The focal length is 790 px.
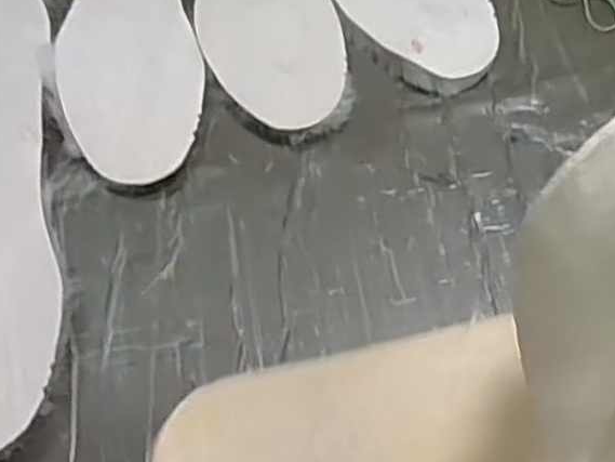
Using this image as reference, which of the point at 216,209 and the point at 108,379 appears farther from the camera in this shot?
the point at 216,209

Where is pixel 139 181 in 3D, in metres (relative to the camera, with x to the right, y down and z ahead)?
(-0.104, -0.031, 0.503)

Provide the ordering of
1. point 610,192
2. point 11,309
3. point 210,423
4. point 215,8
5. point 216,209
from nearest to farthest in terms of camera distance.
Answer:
point 610,192
point 210,423
point 11,309
point 216,209
point 215,8

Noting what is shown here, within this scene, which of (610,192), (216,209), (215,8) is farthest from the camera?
(215,8)

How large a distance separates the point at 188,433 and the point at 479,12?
1.119ft

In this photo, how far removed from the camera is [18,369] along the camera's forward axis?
438 millimetres

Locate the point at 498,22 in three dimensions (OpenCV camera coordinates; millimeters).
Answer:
(129, -141, 522)

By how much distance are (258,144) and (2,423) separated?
0.220 meters

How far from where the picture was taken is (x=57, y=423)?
1.455ft

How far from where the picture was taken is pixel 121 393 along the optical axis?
45.0cm

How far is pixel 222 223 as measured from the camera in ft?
1.623

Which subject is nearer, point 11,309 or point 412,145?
point 11,309

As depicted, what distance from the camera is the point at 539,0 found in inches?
21.65

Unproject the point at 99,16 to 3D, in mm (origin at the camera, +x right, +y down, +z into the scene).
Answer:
(-140, -145, 547)

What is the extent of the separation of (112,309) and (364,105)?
0.673 ft

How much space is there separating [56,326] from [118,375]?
4.4 cm

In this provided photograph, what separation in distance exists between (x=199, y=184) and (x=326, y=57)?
12.0 cm

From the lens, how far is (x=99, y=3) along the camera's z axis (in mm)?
554

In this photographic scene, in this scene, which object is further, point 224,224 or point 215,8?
point 215,8

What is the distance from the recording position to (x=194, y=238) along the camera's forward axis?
0.492 meters

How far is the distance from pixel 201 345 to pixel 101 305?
0.066 meters

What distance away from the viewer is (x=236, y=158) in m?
0.512

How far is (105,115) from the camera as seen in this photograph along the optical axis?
51.5 centimetres
